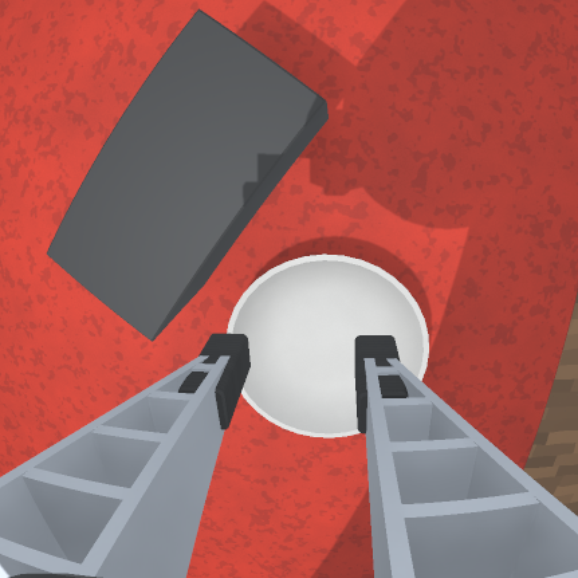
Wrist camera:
**Tell me if the tool tip is pointed at the box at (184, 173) with no more than 2.6 cm of miss. Return a boolean.**
false

**Tell me if the tool tip is pointed at the bowl at (318, 338) with no more than 4 cm of miss. Return a boolean.**
false

**Which one are the fingertips closer to: the point at (295, 547) or the point at (483, 333)?**
the point at (483, 333)

**The box — how far ahead of the fingertips along the approach axis?**
5.6 cm

